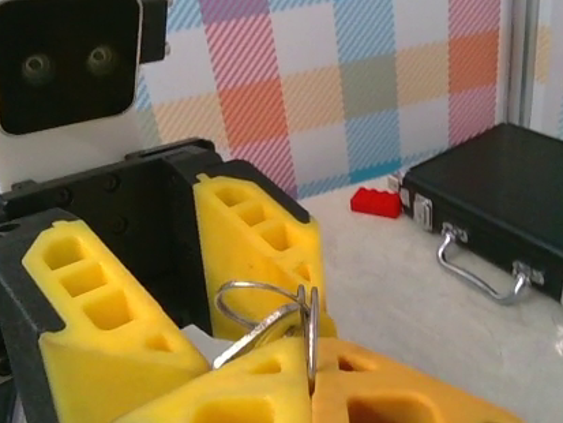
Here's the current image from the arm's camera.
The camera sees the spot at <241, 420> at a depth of eight centimetres.
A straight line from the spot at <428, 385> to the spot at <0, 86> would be thirteen centimetres long.
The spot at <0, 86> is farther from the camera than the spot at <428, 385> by seven centimetres.
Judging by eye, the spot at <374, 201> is sixty-nine centimetres from the camera.
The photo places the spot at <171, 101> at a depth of seventy centimetres.
